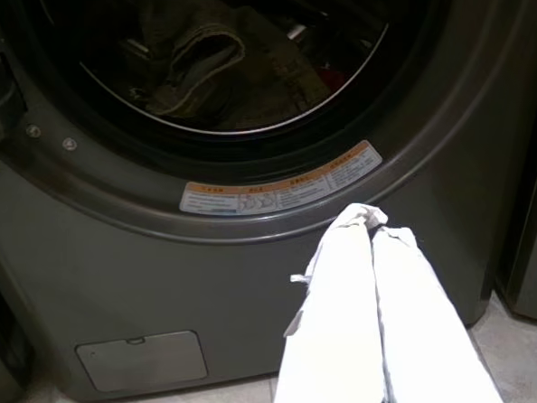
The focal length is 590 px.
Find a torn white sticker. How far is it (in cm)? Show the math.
Pixel: (268, 197)
Edges: (181, 209), (381, 161)
Apparent span = √((381 - 181)² + (209 - 161)²) = 206 px
Real span ≈ 24.6 cm
Depth = focal length · real span / apparent span = 590 · 24.6 / 206 = 70.5 cm
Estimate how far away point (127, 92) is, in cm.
71.0
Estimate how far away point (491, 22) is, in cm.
62.2
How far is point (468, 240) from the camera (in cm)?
81.1
